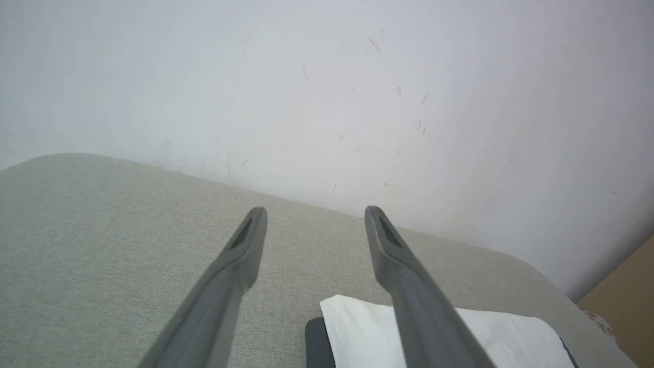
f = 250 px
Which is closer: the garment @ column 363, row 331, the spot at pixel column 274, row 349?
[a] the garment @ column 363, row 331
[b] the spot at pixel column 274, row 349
b
